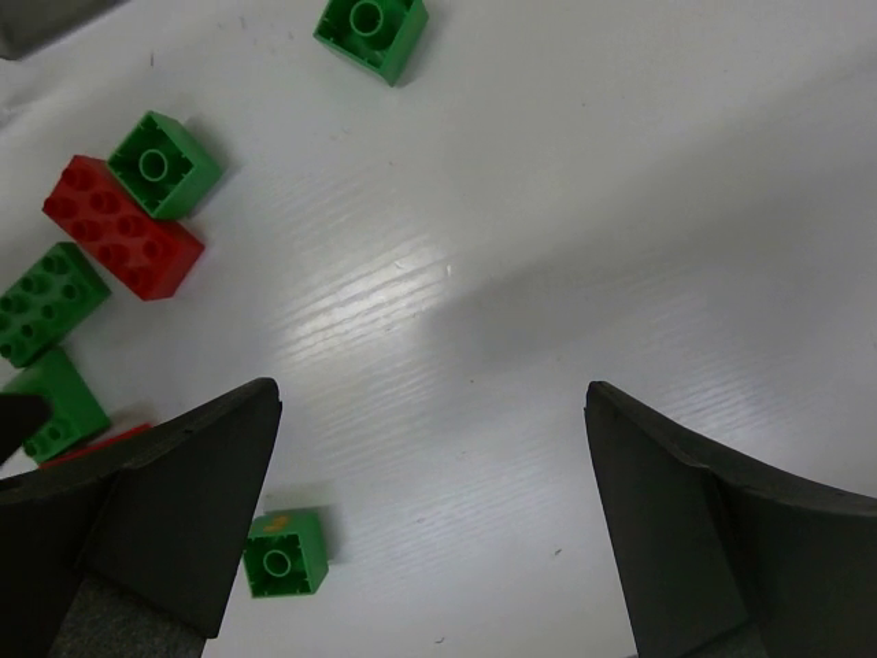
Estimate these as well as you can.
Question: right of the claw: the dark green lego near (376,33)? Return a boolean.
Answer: false

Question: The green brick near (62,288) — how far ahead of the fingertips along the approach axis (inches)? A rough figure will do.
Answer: 4 in

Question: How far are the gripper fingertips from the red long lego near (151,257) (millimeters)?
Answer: 159 mm

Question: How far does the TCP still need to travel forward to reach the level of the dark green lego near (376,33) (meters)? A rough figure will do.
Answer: 0.14 m

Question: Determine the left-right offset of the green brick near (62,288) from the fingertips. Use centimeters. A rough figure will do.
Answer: left 18 cm

